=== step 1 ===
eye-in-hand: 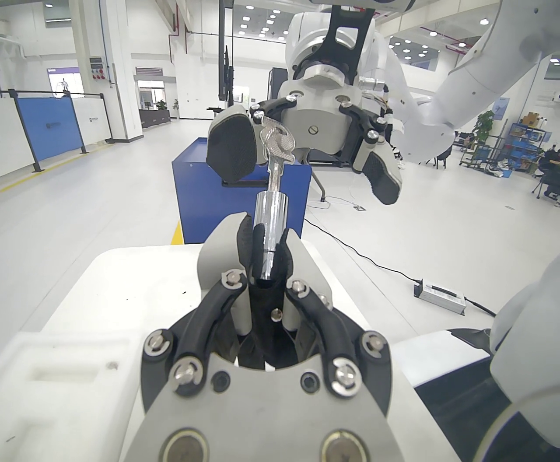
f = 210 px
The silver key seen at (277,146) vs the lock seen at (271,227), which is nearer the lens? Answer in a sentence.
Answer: The lock is the nearer one.
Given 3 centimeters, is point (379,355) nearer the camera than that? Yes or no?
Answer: no
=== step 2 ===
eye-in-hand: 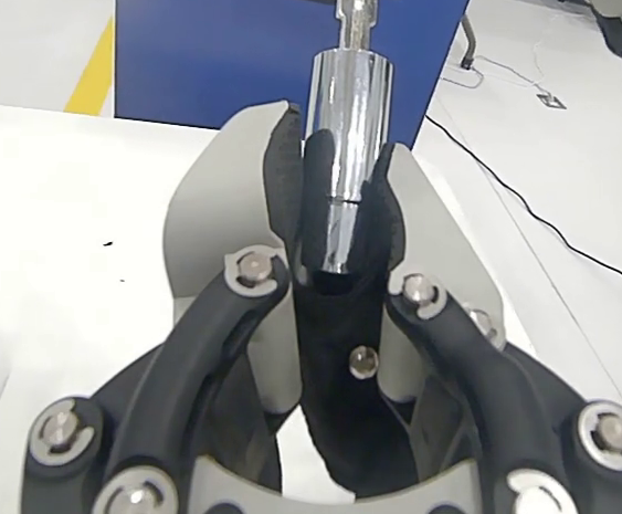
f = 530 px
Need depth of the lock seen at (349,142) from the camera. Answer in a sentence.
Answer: I'd say 11 centimeters.
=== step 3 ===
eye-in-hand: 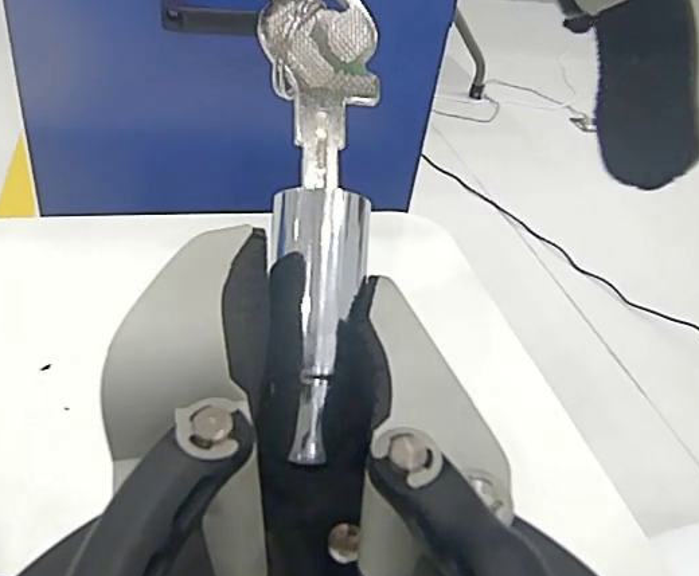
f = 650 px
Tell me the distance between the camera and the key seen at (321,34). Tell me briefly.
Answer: Looks like 14 centimeters.
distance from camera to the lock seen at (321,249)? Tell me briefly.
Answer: 12 centimeters from the camera.
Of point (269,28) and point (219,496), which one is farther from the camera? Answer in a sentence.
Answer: I think point (269,28).
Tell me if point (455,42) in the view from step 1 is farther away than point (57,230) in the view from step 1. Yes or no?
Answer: yes
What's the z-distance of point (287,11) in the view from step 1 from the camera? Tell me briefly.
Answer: 497 centimeters, roughly.
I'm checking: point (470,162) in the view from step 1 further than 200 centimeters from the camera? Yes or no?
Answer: yes
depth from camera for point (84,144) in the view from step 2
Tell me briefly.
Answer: Depth: 53 centimeters.
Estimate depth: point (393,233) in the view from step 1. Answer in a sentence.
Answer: Its depth is about 209 centimeters.
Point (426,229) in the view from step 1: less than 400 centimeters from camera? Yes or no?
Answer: yes
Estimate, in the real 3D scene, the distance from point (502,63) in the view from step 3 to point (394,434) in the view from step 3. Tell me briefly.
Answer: Approximately 325 centimeters.
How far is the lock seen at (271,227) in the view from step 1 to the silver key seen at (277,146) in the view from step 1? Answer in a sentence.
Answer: It comes to 6 centimeters.
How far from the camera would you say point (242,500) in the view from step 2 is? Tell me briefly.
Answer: Roughly 7 centimeters.
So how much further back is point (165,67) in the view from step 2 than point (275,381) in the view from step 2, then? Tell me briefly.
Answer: About 51 centimeters further away.
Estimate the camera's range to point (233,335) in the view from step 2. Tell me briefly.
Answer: About 9 centimeters.
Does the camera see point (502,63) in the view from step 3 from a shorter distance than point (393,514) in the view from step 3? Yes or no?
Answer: no
